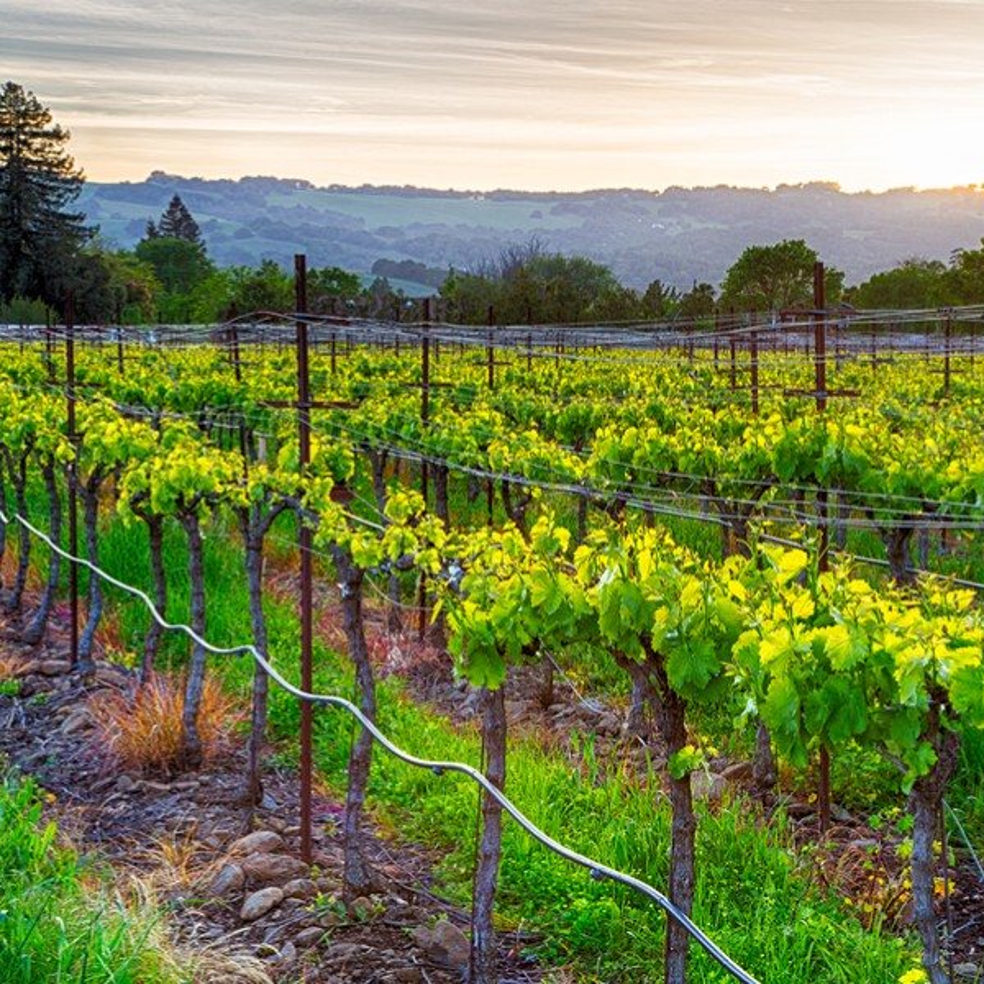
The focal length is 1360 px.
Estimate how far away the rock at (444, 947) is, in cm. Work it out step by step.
Opposite edges: (414, 942), (470, 943)
Physical size ~ 25.1 cm
Size in pixels = sqrt((470 - 414)**2 + (943 - 942)**2) = 56 px
Depth = focal length * physical size / size in pixels = 1360 * 25.1 / 56 = 609.6 cm
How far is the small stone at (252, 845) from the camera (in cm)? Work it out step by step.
Opposite edges: (227, 851), (285, 842)
Physical size ~ 30.4 cm
Size in pixels = sqrt((285 - 227)**2 + (851 - 842)**2) = 59 px
Depth = focal length * physical size / size in pixels = 1360 * 30.4 / 59 = 700.7 cm
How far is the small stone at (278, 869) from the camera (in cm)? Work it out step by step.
Opposite edges: (241, 869), (308, 869)
Physical size ~ 33.3 cm
Size in pixels = 308 - 241 = 67 px
Depth = focal length * physical size / size in pixels = 1360 * 33.3 / 67 = 675.9 cm
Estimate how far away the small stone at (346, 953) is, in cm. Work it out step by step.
Opposite edges: (323, 959), (364, 947)
Physical size ~ 18.9 cm
Size in pixels = sqrt((364 - 323)**2 + (959 - 947)**2) = 43 px
Depth = focal length * physical size / size in pixels = 1360 * 18.9 / 43 = 597.8 cm
